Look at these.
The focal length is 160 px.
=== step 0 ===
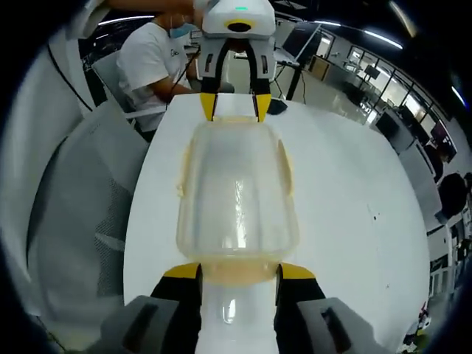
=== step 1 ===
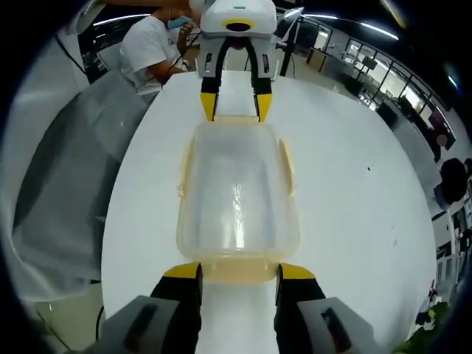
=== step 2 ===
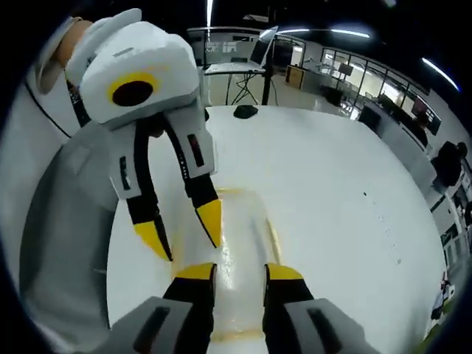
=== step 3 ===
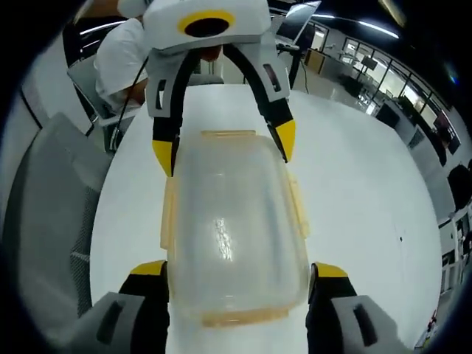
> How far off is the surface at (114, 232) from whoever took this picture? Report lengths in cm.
16.4
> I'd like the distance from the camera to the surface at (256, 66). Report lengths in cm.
9.2
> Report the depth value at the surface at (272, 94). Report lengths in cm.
10.8
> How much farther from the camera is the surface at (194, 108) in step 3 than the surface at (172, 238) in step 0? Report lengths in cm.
7.1
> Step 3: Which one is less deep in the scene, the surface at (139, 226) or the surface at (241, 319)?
surface at (241, 319)
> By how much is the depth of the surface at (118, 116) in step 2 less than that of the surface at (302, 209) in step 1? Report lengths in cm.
16.4
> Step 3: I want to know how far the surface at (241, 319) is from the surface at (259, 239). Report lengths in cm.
9.6
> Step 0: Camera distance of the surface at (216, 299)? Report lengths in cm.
19.7
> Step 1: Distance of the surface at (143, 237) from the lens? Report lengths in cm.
18.9
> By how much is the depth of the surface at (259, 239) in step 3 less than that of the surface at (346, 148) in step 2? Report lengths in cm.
27.0
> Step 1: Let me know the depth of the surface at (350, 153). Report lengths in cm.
32.5
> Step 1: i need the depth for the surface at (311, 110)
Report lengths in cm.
39.4
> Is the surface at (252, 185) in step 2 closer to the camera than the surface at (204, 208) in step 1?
nope
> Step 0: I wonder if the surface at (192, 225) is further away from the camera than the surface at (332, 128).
nope
